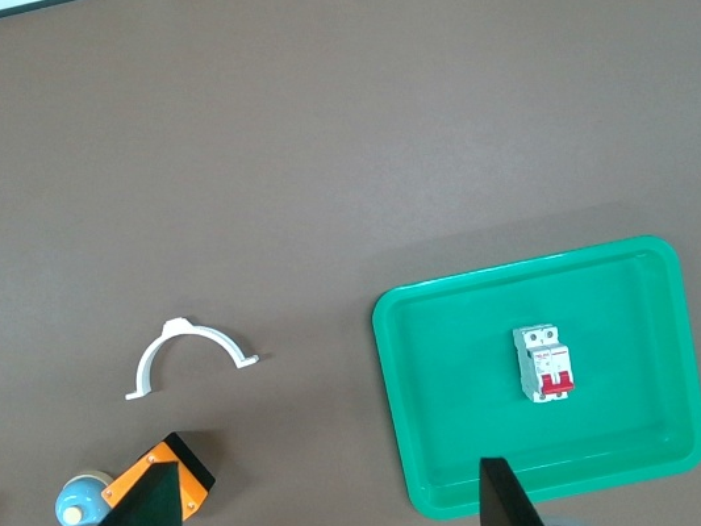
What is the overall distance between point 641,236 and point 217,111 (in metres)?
0.491

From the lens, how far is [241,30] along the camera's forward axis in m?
0.569

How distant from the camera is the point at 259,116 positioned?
1.871 feet

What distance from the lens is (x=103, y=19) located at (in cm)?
57.4

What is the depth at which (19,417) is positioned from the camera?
58.7 centimetres

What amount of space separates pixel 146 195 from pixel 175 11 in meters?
0.204

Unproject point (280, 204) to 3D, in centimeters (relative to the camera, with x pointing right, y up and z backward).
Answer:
(-7.7, 6.5, -57.2)

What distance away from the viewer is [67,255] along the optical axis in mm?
581

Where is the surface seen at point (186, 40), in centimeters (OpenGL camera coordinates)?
(-18.0, 24.5, -57.1)

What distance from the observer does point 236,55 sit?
57.0cm

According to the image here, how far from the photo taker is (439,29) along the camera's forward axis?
56.1cm

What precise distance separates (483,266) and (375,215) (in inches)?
5.25

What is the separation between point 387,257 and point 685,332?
335 mm

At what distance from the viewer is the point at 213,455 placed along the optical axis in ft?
1.906

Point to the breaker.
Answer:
[543, 364]

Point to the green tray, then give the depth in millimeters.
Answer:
(466, 413), 570 millimeters
